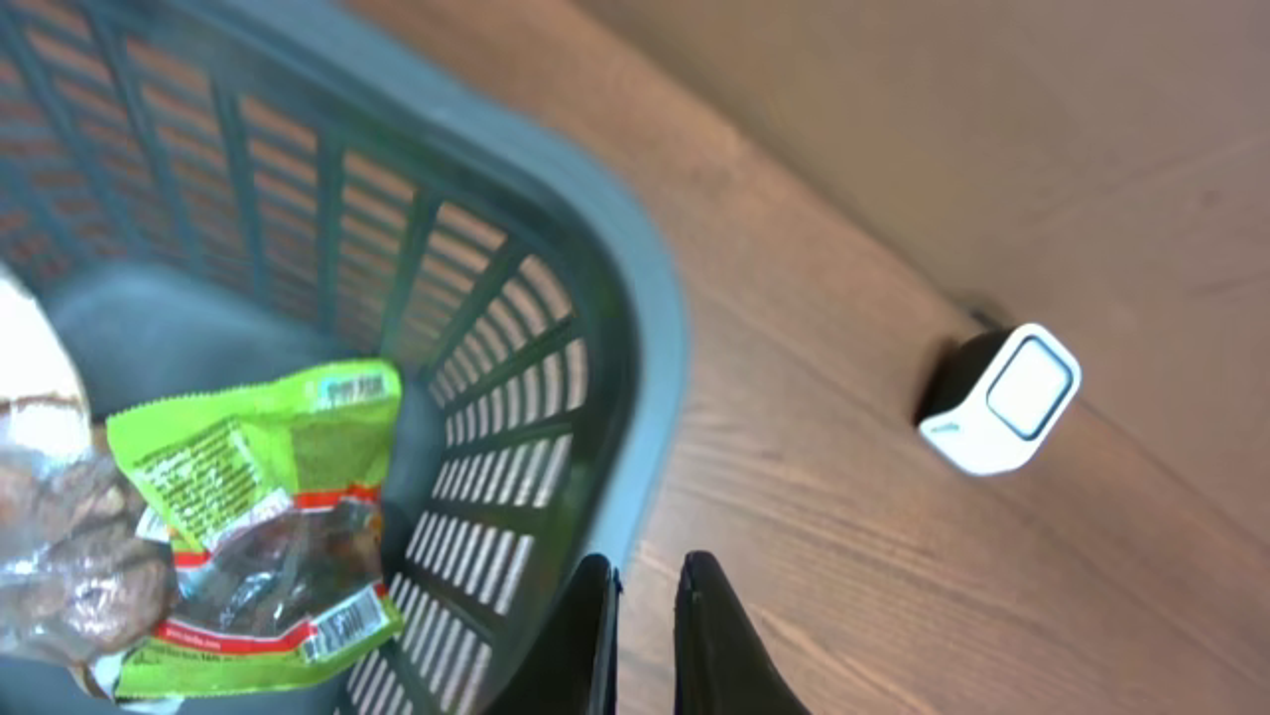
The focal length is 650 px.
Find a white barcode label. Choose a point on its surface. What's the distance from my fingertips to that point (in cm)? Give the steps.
Where the fingertips would meet: at (630, 587), depth ≈ 9.5 cm
White barcode label: at (354, 618), depth ≈ 32.2 cm
Forward = object depth - fingertip depth = 32.2 - 9.5 = 22.7 cm
Right of the fingertips ≈ -14.1 cm
Down from the fingertips ≈ 9.7 cm
Total distance = √(forward² + right² + down²) = √(22.7² + (-14.1)² + 9.7²) = 28.4 cm
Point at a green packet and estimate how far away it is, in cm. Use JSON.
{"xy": [253, 463], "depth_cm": 34.3}
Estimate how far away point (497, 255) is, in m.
0.240
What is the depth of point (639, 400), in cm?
19.9
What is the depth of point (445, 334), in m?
0.323
